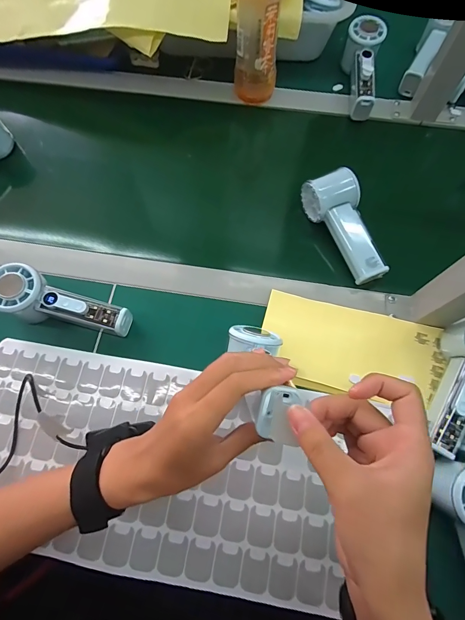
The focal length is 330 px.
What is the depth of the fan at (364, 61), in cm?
51.9
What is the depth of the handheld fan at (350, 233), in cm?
42.7
